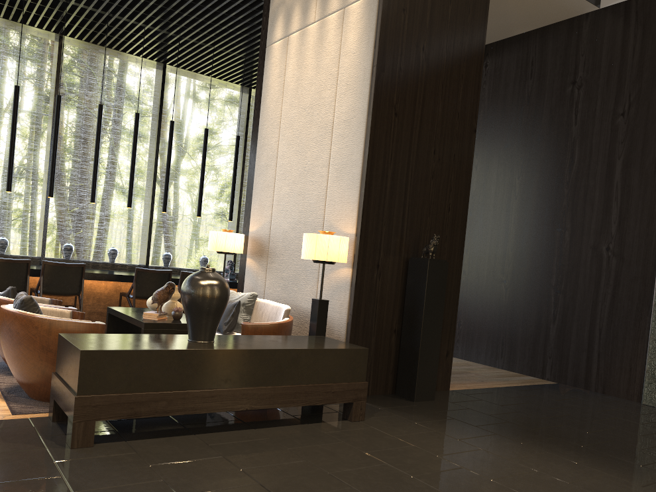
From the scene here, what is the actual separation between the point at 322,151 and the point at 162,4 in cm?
315

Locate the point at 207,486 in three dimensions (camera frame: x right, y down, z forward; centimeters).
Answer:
(-56, 112, 266)

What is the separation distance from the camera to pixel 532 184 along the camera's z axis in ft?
23.4

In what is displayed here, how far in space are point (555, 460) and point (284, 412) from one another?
1.82 m

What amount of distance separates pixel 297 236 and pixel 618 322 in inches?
136

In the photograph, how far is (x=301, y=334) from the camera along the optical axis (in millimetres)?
5443

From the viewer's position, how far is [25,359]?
3718 millimetres

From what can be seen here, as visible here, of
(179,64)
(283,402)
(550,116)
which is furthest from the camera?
(179,64)

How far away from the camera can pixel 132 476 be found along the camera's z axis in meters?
2.69

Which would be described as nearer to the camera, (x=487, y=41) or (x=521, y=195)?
(x=521, y=195)

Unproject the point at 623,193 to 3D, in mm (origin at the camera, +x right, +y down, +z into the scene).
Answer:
(3084, -544, 6194)

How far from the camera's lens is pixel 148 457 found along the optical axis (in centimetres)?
296

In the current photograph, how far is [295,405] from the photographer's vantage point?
148 inches

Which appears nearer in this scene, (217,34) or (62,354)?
(62,354)

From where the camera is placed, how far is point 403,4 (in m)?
5.02

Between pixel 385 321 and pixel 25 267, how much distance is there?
4090 millimetres

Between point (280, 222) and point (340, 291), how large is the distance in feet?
4.17

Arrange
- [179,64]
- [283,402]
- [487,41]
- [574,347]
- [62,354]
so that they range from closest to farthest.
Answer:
[62,354] < [283,402] < [574,347] < [487,41] < [179,64]

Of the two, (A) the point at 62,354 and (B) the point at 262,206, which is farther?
(B) the point at 262,206

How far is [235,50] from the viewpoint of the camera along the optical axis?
8.43m

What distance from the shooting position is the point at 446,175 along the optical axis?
17.7 feet

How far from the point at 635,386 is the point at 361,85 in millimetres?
4026

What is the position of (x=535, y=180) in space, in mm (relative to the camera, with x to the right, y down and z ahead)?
(2482, -780, 7085)
